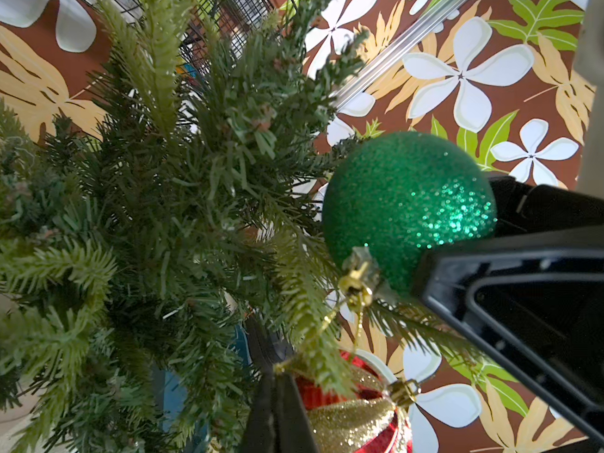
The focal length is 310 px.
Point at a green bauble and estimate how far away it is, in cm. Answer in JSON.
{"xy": [408, 200], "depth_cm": 9.1}
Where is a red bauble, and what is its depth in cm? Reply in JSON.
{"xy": [361, 430], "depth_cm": 13.5}
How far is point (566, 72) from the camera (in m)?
0.657
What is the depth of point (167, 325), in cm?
18.6
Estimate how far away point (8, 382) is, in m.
0.141
